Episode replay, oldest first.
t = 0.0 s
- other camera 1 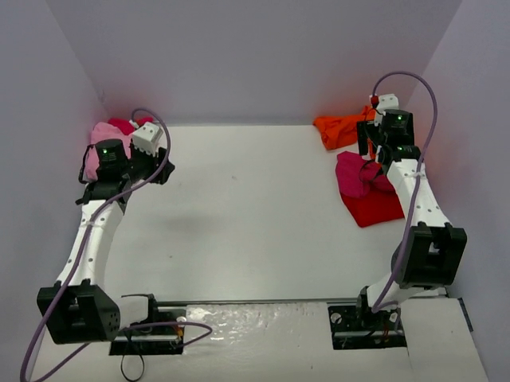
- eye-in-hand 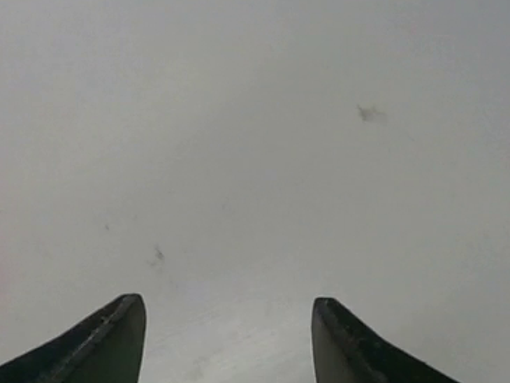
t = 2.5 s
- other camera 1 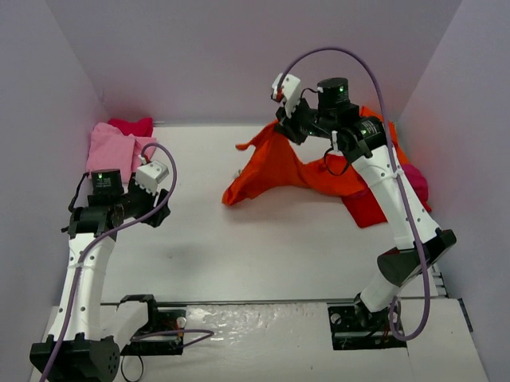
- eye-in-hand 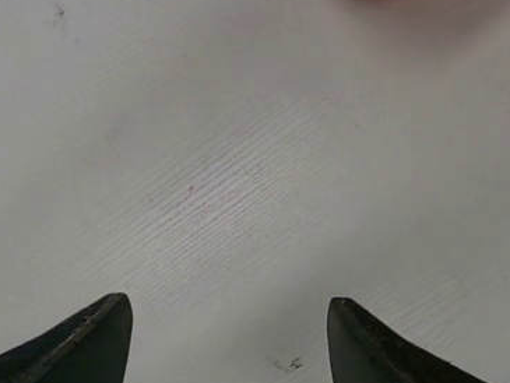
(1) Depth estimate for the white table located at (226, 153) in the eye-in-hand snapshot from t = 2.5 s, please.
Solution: 35.5 cm
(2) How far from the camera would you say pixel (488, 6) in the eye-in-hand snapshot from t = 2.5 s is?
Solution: 35.8 cm
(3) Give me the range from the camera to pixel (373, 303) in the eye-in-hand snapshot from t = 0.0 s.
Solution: 38.0 cm
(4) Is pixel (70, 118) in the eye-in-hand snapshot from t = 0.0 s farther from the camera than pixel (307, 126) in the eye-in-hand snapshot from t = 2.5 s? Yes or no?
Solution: yes
